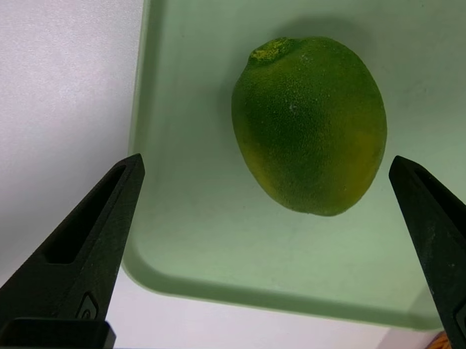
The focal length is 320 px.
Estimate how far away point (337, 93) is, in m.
0.12
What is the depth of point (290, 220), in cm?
21.0
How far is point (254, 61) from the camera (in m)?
0.13
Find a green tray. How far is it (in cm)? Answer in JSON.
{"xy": [457, 55], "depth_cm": 16.7}
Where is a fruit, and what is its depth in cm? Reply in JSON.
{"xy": [309, 112], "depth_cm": 11.8}
